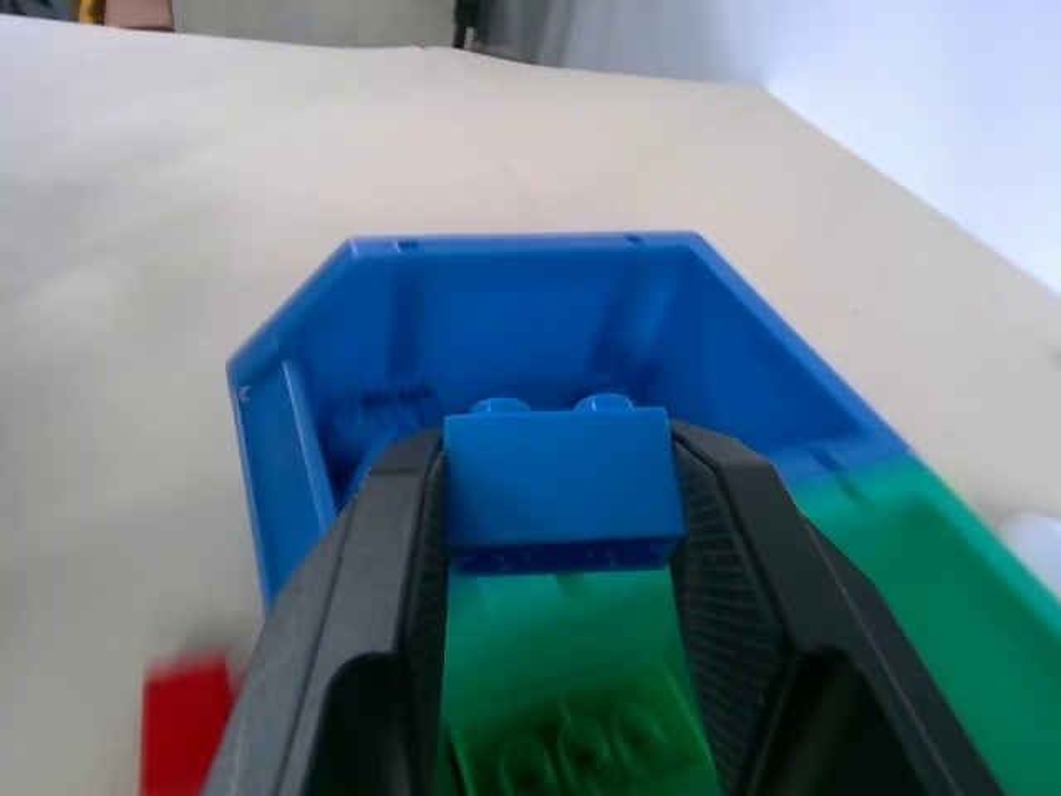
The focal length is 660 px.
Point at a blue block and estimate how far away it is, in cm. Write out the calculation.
Position in the image: (551, 490)
Opposite edges: (448, 495), (677, 486)
Apparent span = √((677 − 448)² + (495 − 486)²) = 229 px
Actual span ≈ 3.0 cm
Distance = focal length × actual span / apparent span = 660 × 3.0 / 229 = 8.6 cm
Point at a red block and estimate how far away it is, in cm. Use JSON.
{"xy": [189, 695], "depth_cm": 16.2}
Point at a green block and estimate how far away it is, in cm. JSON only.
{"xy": [982, 622], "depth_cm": 16.8}
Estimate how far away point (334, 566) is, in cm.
6.5
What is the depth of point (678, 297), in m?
0.253
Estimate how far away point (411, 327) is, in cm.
21.4
